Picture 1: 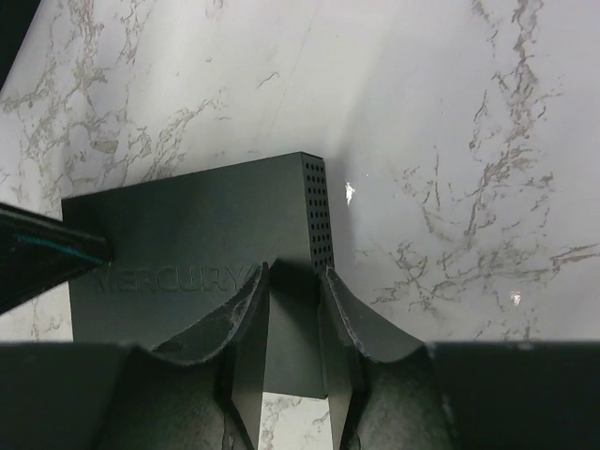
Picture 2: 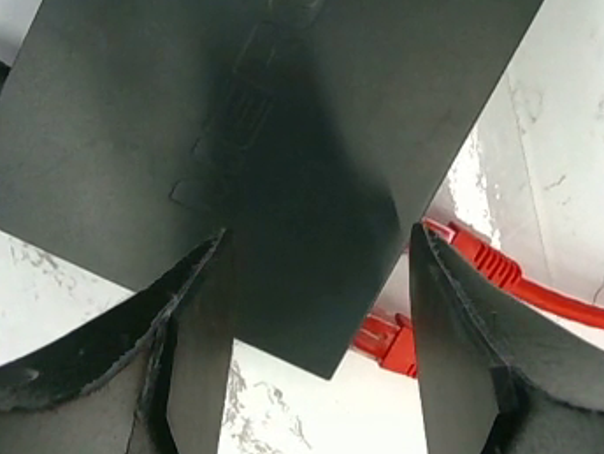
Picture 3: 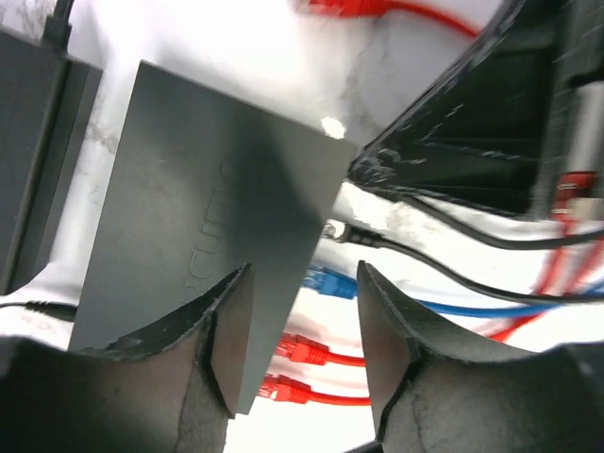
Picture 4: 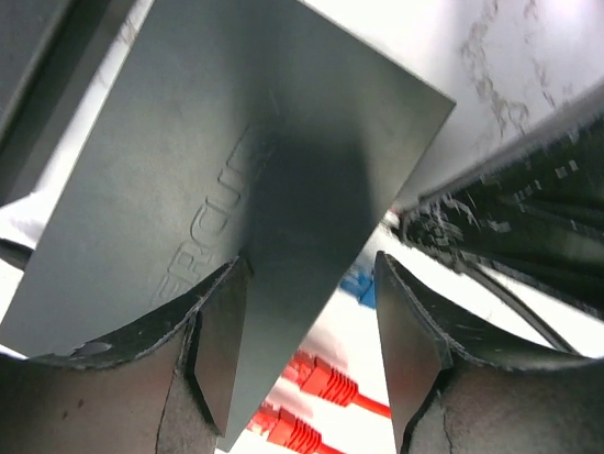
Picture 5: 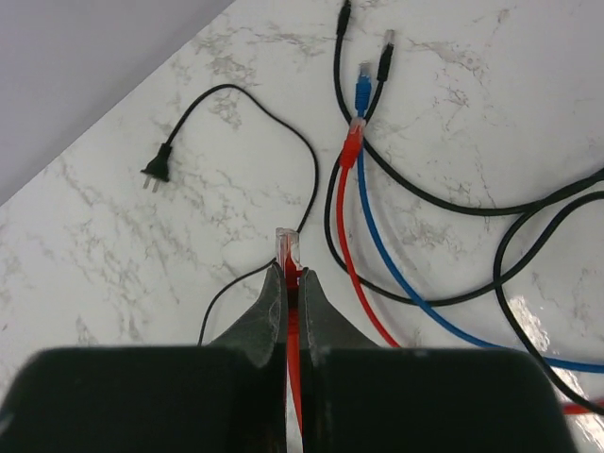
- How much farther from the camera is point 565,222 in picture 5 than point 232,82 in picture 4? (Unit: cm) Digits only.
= 13.5
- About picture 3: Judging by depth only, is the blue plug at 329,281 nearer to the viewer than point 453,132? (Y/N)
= N
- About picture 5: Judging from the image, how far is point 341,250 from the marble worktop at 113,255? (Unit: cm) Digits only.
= 28.7
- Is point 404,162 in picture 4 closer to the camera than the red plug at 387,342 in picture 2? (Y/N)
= Y
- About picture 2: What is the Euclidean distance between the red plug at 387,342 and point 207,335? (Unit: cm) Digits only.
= 8.0
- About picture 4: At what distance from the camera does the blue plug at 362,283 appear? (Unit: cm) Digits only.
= 16.4
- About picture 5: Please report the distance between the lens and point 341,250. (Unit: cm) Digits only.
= 33.6
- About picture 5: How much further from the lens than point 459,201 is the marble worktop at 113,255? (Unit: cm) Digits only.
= 14.5
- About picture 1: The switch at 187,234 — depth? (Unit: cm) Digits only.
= 17.1
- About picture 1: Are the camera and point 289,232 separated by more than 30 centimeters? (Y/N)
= N
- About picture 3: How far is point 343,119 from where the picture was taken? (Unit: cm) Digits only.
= 19.2
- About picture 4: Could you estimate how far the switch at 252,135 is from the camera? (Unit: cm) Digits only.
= 14.1
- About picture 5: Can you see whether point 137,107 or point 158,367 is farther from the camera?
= point 137,107
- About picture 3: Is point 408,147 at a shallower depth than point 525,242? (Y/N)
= Y
